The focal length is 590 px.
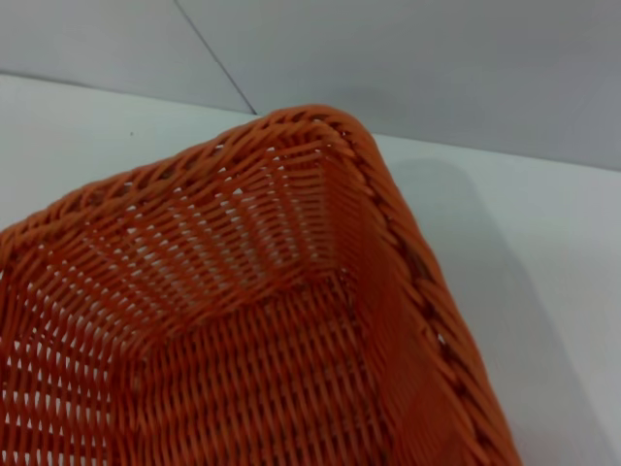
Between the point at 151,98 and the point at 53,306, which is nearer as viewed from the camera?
the point at 53,306

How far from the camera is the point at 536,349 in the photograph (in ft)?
0.877

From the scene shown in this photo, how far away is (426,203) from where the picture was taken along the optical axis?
32.6cm

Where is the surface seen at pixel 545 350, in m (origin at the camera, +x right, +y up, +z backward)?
(0.102, -0.052, -0.266)

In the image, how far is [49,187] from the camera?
1.517 feet

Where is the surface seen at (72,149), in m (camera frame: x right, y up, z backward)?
(-0.198, 0.069, -0.479)

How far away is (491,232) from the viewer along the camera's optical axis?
303mm

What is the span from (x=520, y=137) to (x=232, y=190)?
0.149 meters

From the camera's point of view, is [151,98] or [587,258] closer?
[587,258]

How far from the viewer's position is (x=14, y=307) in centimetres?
28.9

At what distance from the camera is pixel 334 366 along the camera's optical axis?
29.2cm

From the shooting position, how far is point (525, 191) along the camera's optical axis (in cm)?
30.8

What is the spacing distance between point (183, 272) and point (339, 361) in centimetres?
9.6

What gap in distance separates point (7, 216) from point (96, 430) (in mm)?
234

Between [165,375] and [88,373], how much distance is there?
39mm

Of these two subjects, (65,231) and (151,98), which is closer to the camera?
(65,231)

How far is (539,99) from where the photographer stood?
27.1 cm

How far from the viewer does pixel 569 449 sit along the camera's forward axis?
244 millimetres

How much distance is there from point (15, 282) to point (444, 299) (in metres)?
0.212

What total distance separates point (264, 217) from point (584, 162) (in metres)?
0.164

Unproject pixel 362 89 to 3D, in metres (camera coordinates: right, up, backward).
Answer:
(0.025, 0.080, -0.328)
